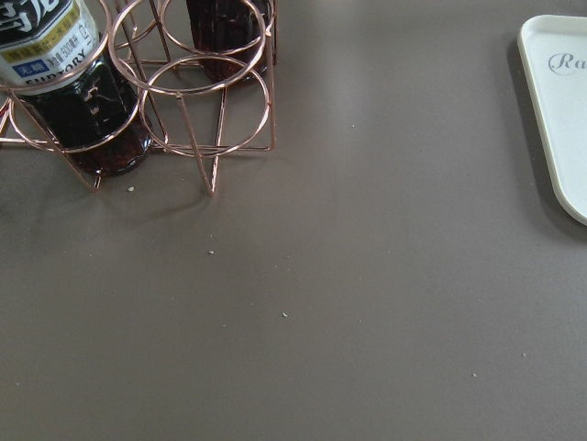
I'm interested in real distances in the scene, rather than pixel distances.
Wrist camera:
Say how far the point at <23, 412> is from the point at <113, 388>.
About 55 mm

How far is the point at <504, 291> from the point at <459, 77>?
About 197 mm

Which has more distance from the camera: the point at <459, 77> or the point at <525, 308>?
The point at <459, 77>

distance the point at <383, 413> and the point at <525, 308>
About 125 mm

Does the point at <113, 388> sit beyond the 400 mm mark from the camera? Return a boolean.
False

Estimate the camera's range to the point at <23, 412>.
About 262 mm

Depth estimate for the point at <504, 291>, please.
About 302 mm

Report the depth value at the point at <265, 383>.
About 273 mm

